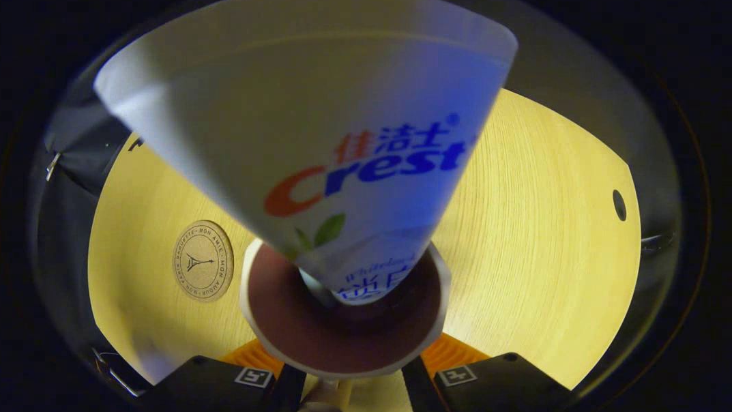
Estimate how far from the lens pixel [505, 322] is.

I'd say 14.6cm.

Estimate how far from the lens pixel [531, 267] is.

I'd say 16.0cm.

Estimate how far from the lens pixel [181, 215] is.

I'd say 19.2cm.

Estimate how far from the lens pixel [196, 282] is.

I'd say 16.7cm.

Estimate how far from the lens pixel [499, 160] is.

I'd say 19.6cm.

